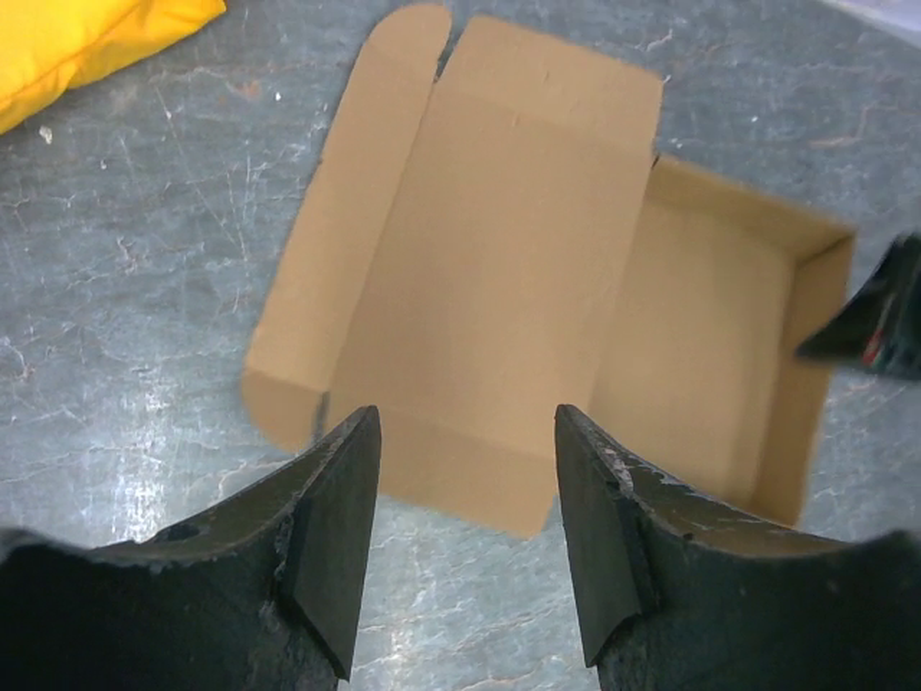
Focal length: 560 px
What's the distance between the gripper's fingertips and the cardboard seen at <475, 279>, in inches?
10.7 in away.
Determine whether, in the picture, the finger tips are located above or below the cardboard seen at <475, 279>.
The finger tips appear below the cardboard seen at <475, 279> in the picture.
